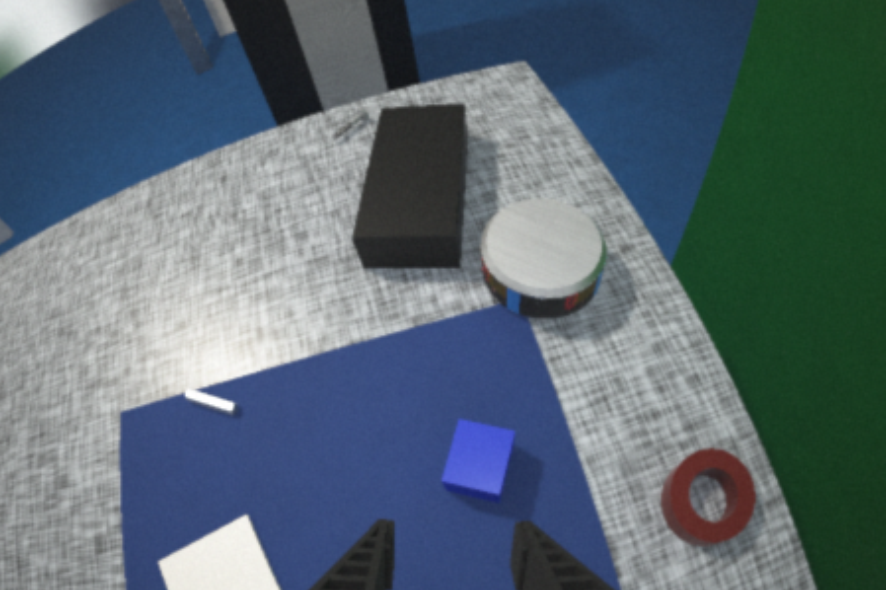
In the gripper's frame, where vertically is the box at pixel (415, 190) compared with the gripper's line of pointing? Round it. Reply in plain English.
The box at pixel (415, 190) is 5 inches up.
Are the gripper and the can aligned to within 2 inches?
no
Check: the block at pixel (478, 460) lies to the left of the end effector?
no
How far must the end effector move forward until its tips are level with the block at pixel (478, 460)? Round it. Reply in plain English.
5 inches more.
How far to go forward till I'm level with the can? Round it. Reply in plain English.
8 inches along the approach axis.
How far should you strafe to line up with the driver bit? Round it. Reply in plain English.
Looks like 6 inches to the left.
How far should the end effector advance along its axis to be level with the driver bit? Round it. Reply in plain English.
It's 8 inches.
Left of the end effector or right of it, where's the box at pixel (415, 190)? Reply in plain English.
I'm going with left.
